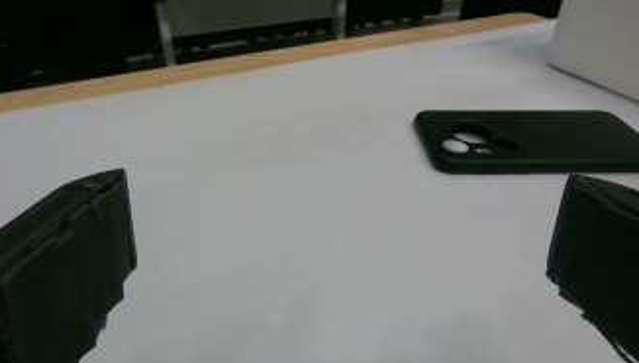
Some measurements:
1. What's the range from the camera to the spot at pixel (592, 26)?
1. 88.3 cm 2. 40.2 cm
2. 40.2 cm
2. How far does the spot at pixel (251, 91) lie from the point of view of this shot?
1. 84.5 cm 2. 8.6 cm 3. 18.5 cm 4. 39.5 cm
4. 39.5 cm
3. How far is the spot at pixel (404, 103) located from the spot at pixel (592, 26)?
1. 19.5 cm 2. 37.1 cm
1. 19.5 cm
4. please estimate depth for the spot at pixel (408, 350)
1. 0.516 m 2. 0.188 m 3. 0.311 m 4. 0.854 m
2. 0.188 m
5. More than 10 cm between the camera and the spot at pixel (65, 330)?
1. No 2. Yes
1. No
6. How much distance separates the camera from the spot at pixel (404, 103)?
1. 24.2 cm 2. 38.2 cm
2. 38.2 cm
